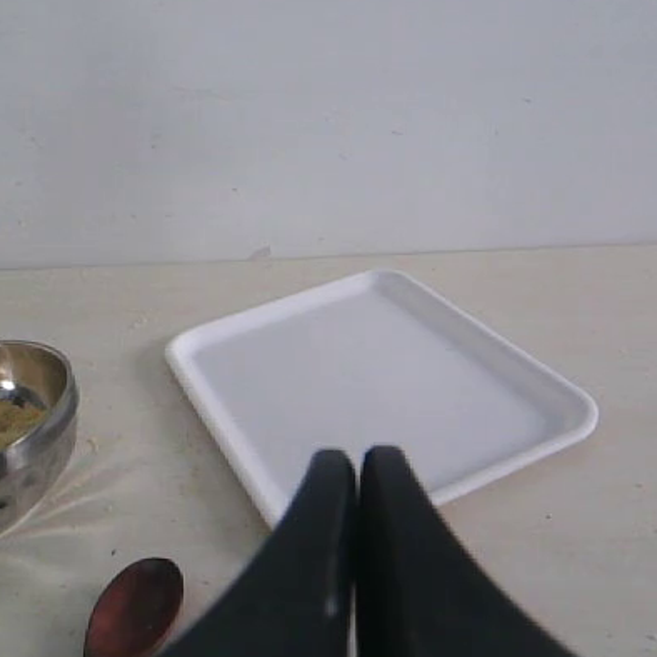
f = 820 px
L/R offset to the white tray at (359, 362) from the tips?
right 0.4 cm
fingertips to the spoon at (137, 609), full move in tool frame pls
left 9.9 cm, then down 19.7 cm, then forward 20.1 cm
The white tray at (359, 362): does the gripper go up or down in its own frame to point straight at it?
down
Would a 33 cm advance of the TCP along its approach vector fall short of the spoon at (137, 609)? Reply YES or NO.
NO
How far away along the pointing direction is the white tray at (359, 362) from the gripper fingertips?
~39.8 cm
